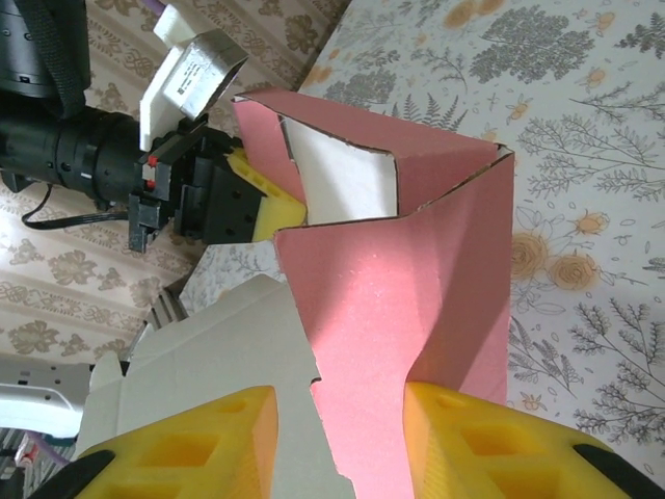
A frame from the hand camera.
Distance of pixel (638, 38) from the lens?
Maybe 32.1 cm.
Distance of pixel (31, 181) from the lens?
Maybe 28.0 cm.
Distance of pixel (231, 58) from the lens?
Maybe 21.7 cm.
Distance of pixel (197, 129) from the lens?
Maybe 26.7 cm.
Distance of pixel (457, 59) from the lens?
Maybe 45.6 cm.
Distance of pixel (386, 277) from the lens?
Maybe 7.8 cm.
